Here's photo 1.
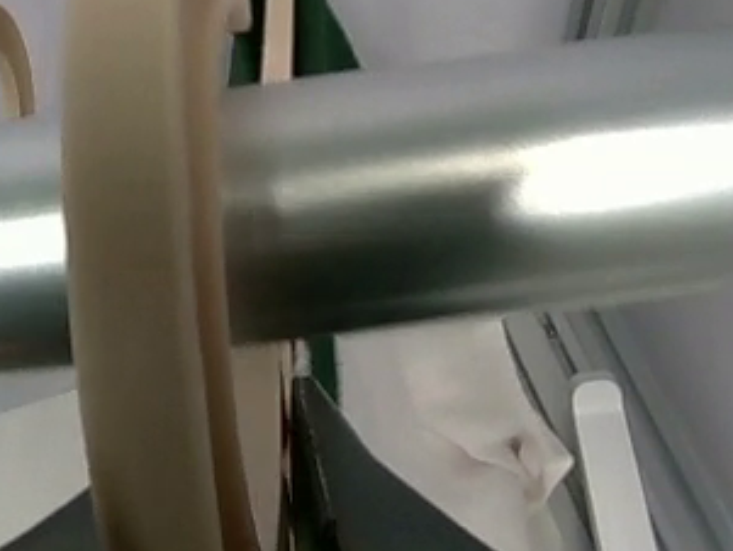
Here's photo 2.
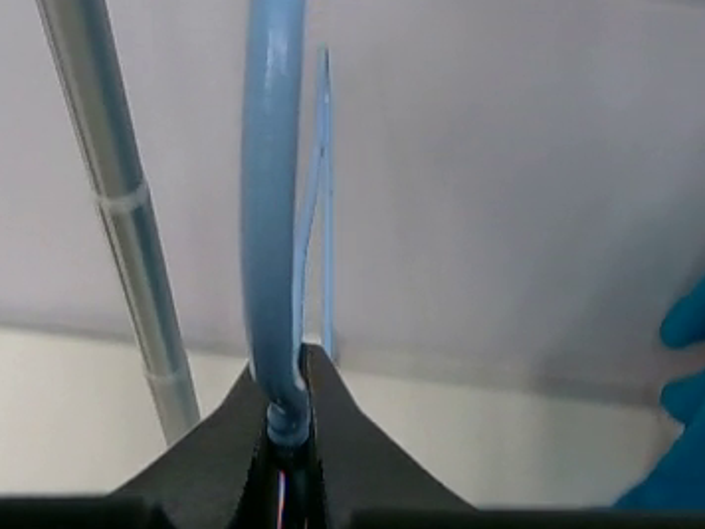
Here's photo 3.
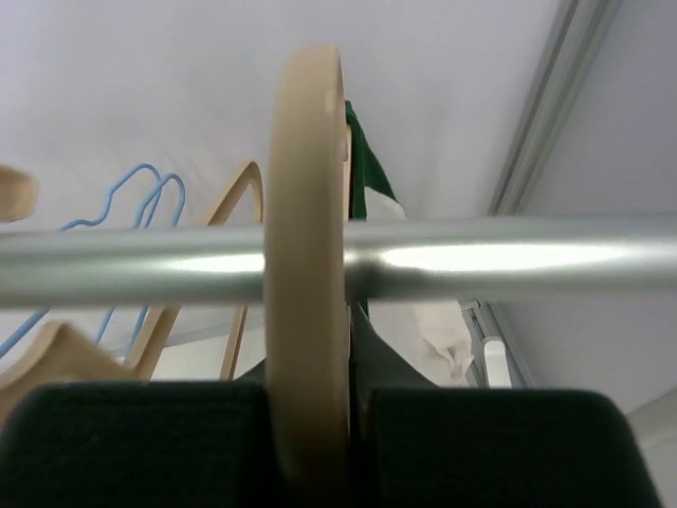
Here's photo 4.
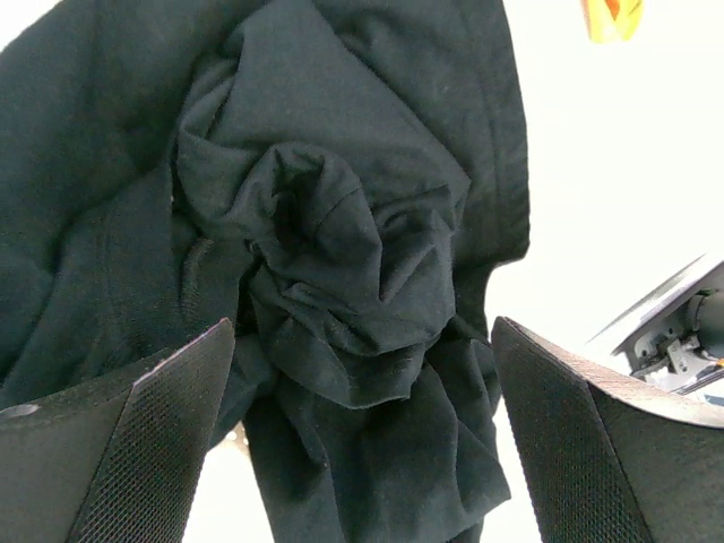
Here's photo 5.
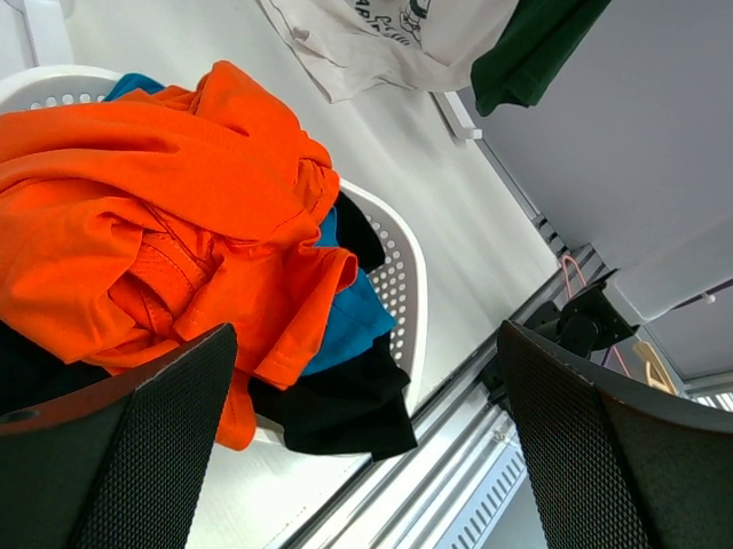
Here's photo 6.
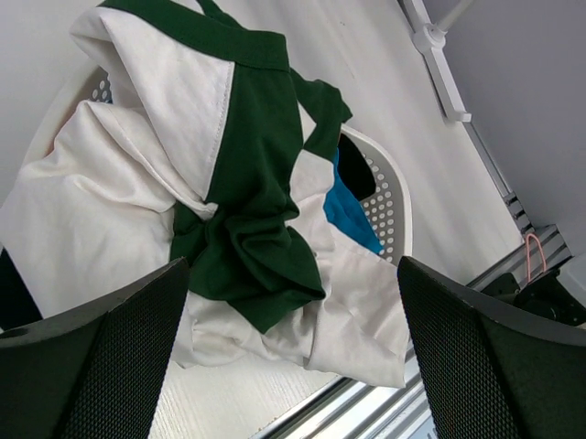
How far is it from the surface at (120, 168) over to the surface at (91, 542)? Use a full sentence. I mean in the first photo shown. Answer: The surface at (91, 542) lies at a distance from the surface at (120, 168) of about 3.5 centimetres.
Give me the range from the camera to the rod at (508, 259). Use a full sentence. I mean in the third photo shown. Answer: The camera is separated from the rod at (508, 259) by 9.0 centimetres.
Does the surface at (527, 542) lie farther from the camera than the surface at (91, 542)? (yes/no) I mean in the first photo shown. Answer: yes
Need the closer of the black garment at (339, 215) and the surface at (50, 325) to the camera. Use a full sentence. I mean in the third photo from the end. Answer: When the black garment at (339, 215) and the surface at (50, 325) are compared by distance to the camera, the closer is the surface at (50, 325).
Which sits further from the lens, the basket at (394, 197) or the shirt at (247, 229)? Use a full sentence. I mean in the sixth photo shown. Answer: Between the basket at (394, 197) and the shirt at (247, 229), the one that lies farther from the camera is the basket.
